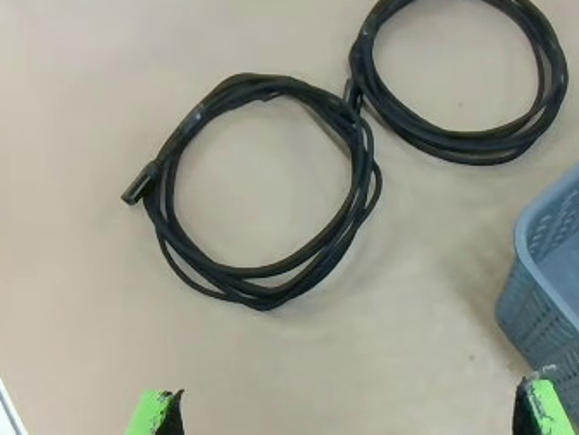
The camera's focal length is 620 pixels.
For this image, determine the depth of the surface at 87,304. I need it in centimetres. Answer in JSON.
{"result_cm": 42.5}
I'd like the distance from the camera to the surface at 557,313. I need it in centimetres. Answer in JSON.
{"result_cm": 26.7}
How far from the surface at 386,349 is the surface at 87,304 (centimetres)? Answer in JSON.
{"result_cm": 21.0}
Say how much deeper the surface at 35,14 sits than the surface at 362,75. I need it in centimetres. Answer in JSON.
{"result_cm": 8.9}
Camera distance of the surface at 311,35 (centimetres)? Answer in JSON.
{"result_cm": 48.6}
distance camera the surface at 228,254
I need it in centimetres. Answer in JSON.
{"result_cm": 42.5}
Estimate how far from the lens the surface at 386,349 is. I need it in centimetres. Answer in JSON.
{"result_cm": 38.6}
